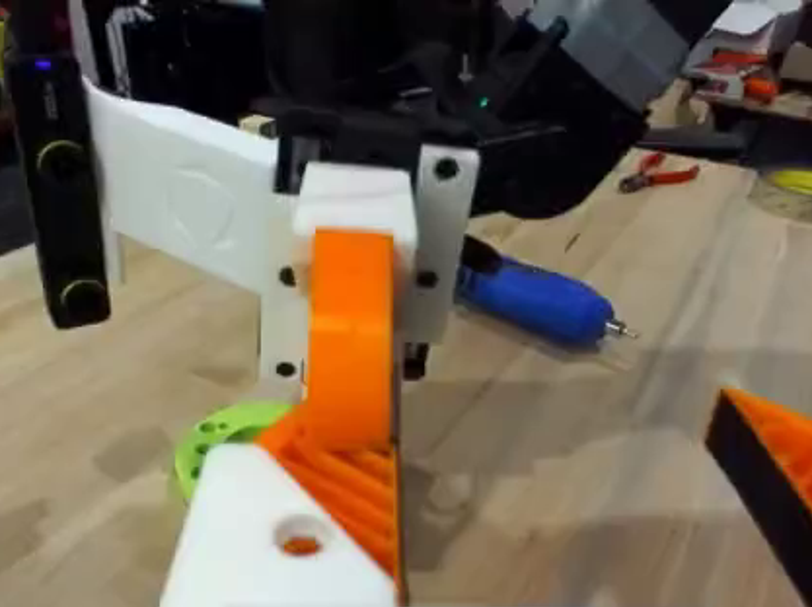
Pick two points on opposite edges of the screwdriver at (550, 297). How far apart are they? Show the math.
Real size ≈ 4.5 cm
Endpoints: (536, 333), (560, 275)
Size in the image = sqrt((560 - 536)^2 + (333 - 275)^2) = 63 px
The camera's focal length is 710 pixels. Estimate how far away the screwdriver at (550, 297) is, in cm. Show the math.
Distance = focal length * real size / size in the image = 710 * 4.5 / 63 = 50.7 cm
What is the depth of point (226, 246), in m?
0.266
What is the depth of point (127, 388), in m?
0.474
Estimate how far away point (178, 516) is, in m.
0.380
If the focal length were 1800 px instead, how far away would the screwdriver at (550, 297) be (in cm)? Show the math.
Distance = focal length * real size / size in the image = 1800 * 4.5 / 63 = 128.6 cm
